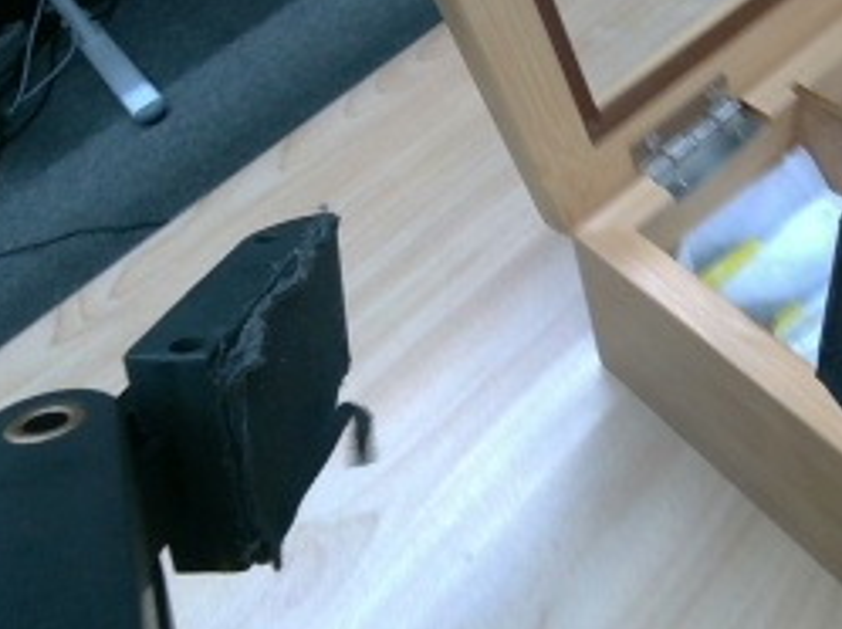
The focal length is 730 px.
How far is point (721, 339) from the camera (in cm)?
17.1
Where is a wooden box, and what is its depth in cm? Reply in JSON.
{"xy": [600, 28], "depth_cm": 36.0}
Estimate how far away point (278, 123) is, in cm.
140.9
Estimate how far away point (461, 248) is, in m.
0.297
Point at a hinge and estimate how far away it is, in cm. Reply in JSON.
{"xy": [677, 153], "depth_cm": 20.5}
